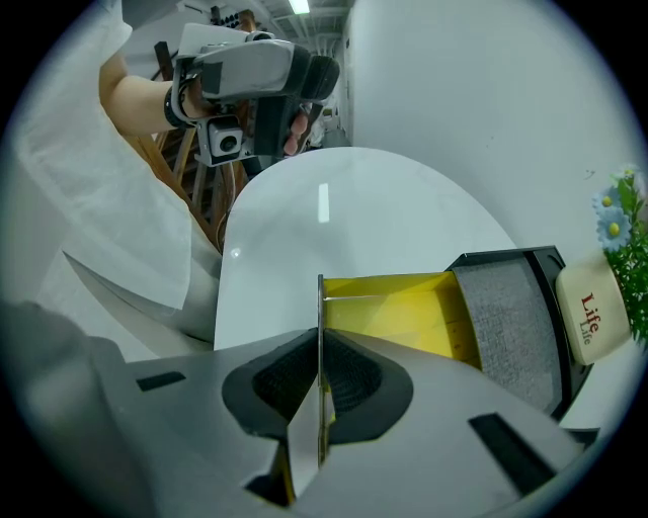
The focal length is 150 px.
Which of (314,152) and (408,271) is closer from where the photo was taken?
(408,271)

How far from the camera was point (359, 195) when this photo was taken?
0.962 feet

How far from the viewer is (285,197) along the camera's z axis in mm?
310

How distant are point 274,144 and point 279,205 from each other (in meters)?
0.18

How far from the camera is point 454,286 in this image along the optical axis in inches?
5.54

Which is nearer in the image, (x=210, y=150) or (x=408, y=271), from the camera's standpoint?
(x=210, y=150)

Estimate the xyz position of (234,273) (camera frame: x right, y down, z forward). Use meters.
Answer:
(-0.138, 0.028, 0.216)

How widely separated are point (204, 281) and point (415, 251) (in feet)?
1.17

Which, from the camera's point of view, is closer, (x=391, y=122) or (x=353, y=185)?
(x=353, y=185)

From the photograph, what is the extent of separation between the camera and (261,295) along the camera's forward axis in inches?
7.64

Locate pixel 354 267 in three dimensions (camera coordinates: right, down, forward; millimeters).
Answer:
(42, 17, 207)

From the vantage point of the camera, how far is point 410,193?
0.949ft

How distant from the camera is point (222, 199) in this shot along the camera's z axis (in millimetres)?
1100

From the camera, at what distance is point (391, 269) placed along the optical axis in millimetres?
200

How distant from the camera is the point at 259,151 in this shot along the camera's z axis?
0.447 feet

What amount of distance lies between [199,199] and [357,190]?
1.02m

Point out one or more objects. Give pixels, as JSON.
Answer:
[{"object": "drawer", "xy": [404, 314]}]

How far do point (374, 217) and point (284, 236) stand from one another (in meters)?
0.16
